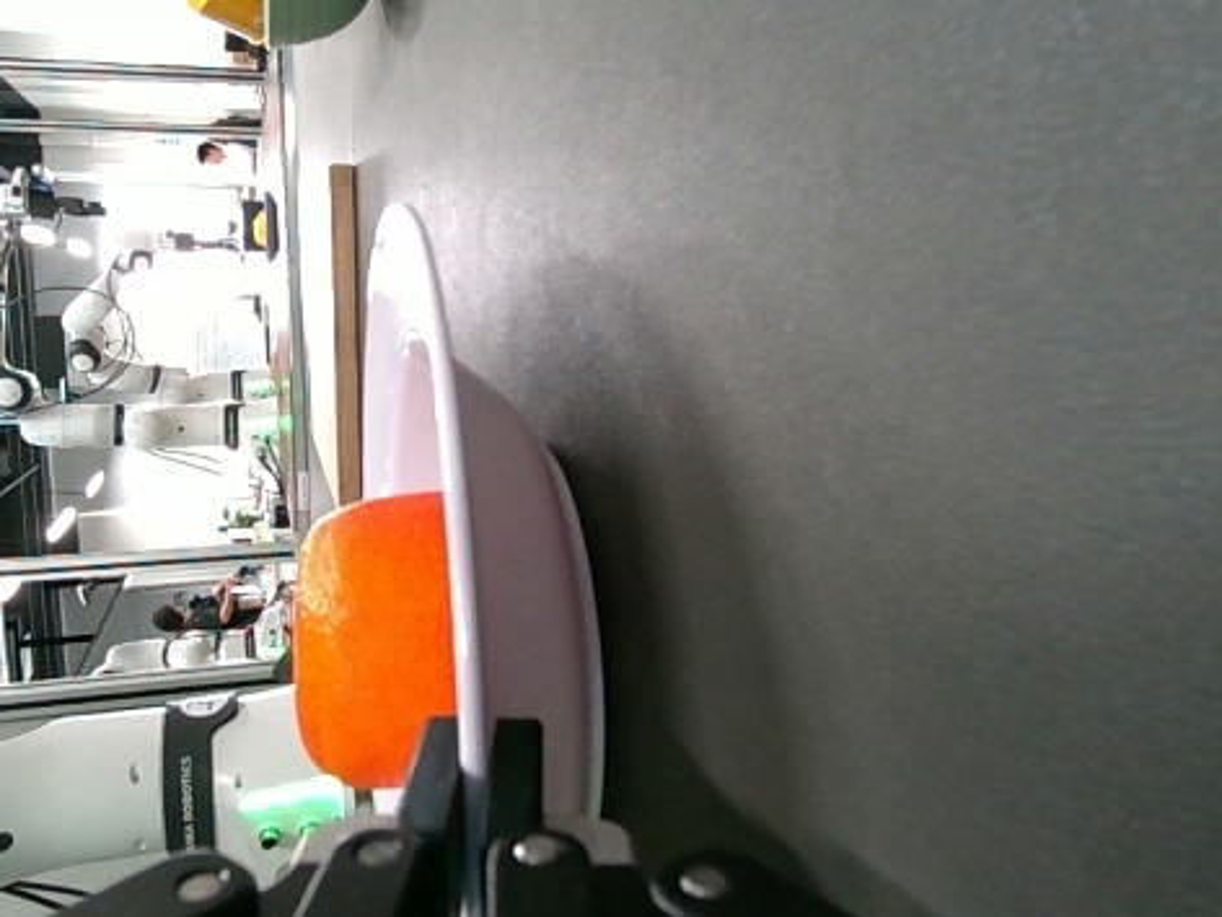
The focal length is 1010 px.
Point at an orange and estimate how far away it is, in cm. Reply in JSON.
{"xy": [374, 638], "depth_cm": 20.2}
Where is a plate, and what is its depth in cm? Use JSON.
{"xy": [467, 436], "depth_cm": 17.6}
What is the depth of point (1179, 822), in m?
0.079
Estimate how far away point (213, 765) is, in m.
0.752
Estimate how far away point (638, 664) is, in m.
0.191
